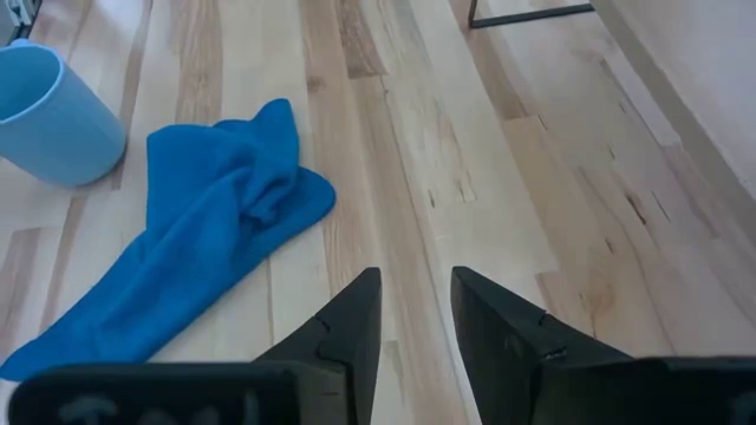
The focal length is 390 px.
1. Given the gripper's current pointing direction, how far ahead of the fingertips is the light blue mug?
20.3 cm
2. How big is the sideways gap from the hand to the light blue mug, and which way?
25.7 cm left
